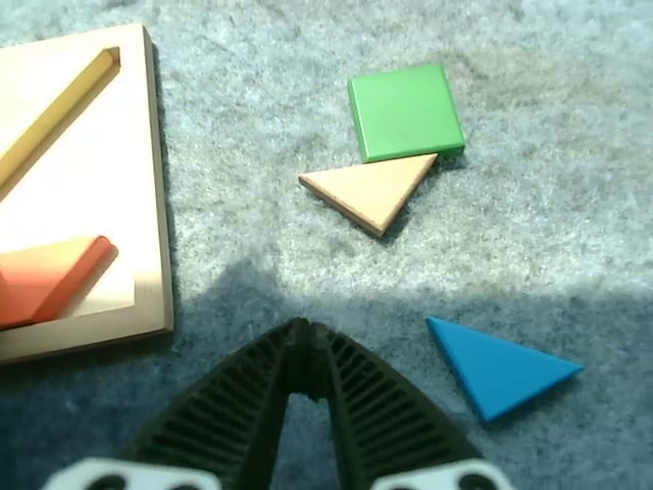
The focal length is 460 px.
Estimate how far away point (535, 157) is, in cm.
16.6
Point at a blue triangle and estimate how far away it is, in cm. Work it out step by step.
Position in the image: (500, 373)
Edge pixels: (479, 418), (505, 340)
Apparent span = sqrt((505 - 479)**2 + (418 - 340)**2) = 82 px
Real span ~ 2.5 cm
Distance = focal length * real span / apparent span = 460 * 2.5 / 82 = 14.0 cm
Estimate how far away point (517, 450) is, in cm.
13.9
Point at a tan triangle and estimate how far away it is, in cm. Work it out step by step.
Position in the image: (372, 188)
Edge pixels: (367, 163), (378, 237)
Apparent span = sqrt((378 - 367)**2 + (237 - 163)**2) = 75 px
Real span ~ 2.6 cm
Distance = focal length * real span / apparent span = 460 * 2.6 / 75 = 15.9 cm
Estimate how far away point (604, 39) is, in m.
0.18
